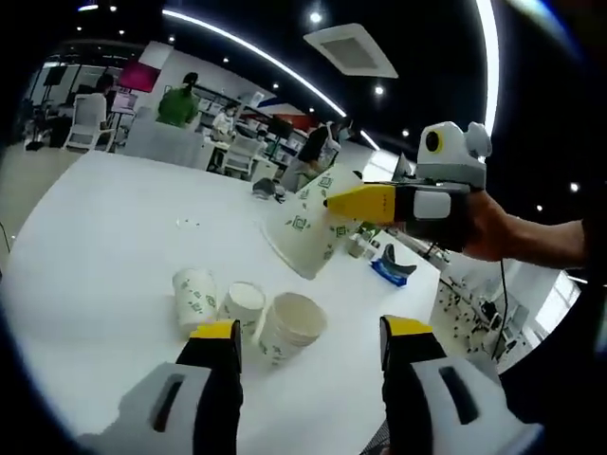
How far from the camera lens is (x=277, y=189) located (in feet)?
4.020

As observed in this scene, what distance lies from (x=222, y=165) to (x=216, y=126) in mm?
1382

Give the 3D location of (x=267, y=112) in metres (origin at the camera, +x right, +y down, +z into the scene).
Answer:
(-1.138, -3.285, 4.994)

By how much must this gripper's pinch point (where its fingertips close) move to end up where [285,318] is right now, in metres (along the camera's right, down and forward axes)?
(-0.026, 0.069, 0.119)

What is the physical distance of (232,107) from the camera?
3911mm

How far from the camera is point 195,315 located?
0.676ft

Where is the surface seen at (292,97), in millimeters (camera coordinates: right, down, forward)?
(-441, -3802, 4976)

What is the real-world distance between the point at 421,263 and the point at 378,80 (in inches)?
124.55

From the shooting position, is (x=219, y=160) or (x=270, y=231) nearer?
(x=270, y=231)

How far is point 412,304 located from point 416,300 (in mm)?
85

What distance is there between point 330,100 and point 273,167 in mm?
2340

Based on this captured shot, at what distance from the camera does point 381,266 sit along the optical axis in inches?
31.49

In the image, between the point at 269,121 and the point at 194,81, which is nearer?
the point at 194,81

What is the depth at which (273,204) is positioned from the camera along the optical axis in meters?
1.018

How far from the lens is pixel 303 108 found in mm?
5495

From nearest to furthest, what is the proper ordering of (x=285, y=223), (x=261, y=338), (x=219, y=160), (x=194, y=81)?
1. (x=285, y=223)
2. (x=261, y=338)
3. (x=194, y=81)
4. (x=219, y=160)

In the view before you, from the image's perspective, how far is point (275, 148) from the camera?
12.657 ft

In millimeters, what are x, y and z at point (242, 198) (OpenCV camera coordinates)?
(-297, -129, 874)

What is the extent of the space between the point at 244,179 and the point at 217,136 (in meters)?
1.260

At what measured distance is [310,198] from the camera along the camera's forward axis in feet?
0.496

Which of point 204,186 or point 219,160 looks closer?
point 204,186

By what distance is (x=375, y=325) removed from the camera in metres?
0.446

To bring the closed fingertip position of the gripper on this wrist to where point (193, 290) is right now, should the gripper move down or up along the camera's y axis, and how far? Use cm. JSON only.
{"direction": "down", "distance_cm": 3.5}

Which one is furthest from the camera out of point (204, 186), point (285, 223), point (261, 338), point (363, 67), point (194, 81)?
point (363, 67)

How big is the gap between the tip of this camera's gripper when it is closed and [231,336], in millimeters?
53

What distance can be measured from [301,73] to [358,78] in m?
1.193

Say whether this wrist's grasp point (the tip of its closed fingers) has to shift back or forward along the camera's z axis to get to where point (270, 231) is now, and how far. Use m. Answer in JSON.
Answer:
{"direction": "forward", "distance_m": 0.029}
